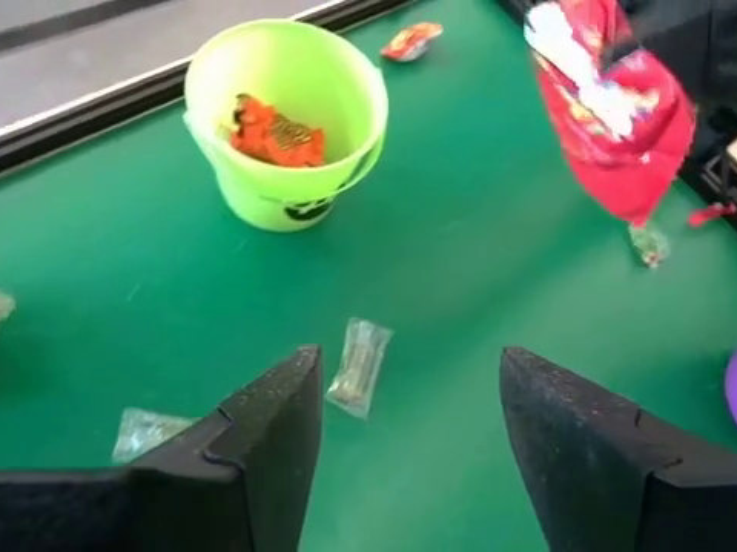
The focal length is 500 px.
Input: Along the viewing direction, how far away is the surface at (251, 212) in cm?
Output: 42.1
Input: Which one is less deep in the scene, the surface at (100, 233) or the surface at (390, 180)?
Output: surface at (100, 233)
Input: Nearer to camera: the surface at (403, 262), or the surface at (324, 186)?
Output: surface at (324, 186)
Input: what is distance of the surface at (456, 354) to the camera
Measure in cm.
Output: 43.6
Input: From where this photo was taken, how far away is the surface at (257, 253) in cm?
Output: 43.4
